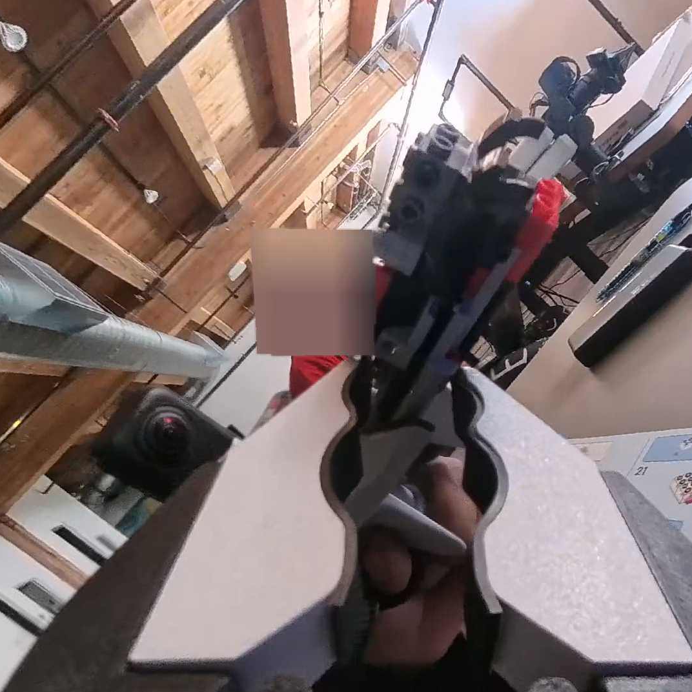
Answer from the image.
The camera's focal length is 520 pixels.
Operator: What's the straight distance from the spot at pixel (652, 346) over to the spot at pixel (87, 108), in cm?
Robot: 436.6 cm.
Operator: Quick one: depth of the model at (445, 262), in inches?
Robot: 4.4 in.
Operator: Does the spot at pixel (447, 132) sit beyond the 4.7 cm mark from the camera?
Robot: Yes.
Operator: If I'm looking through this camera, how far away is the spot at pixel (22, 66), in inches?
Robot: 134.7 in.
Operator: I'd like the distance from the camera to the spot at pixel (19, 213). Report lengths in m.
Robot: 3.342 m.
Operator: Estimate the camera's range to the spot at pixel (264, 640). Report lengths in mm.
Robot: 63 mm.
